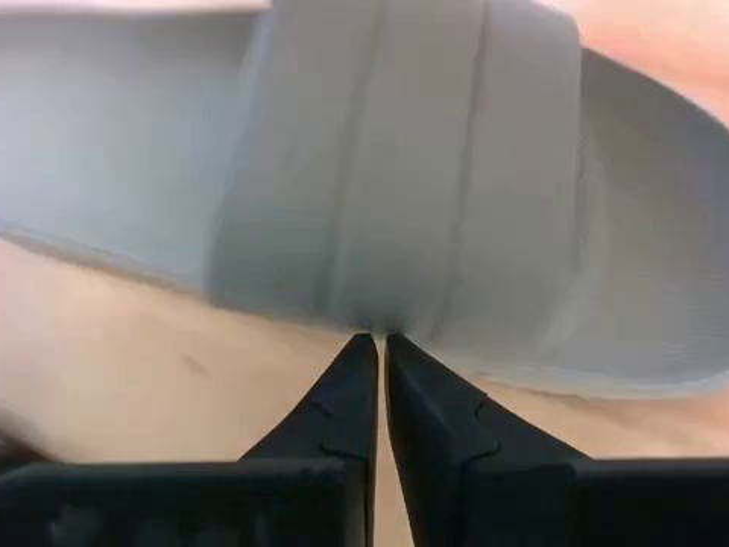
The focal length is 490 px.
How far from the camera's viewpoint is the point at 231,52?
172 millimetres

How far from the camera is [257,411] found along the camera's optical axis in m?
0.145

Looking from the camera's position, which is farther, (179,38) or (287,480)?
(179,38)

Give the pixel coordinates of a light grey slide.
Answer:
[362,169]

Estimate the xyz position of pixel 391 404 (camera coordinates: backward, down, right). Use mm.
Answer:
(-96, 25, 5)

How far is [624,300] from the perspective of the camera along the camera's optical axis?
142mm

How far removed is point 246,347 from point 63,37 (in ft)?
0.455

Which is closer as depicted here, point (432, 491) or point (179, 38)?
point (432, 491)

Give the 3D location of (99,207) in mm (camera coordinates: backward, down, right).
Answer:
(-161, -22, -89)

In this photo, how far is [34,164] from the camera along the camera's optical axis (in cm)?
16.6

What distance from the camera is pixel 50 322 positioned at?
0.157 m

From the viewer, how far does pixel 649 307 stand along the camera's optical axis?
0.463 ft

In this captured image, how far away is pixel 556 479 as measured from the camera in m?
0.043

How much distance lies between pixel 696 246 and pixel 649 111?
45 millimetres

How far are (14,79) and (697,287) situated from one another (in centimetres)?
23.8

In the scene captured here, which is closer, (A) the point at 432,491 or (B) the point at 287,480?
(B) the point at 287,480

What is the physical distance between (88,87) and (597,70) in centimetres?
17.5

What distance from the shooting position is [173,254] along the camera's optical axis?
0.510 feet
